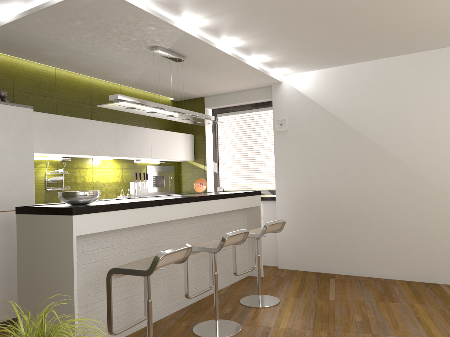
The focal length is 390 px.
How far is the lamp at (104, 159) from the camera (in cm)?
521.5
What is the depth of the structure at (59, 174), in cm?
455.2
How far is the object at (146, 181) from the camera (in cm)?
571.0
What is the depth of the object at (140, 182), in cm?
559.0
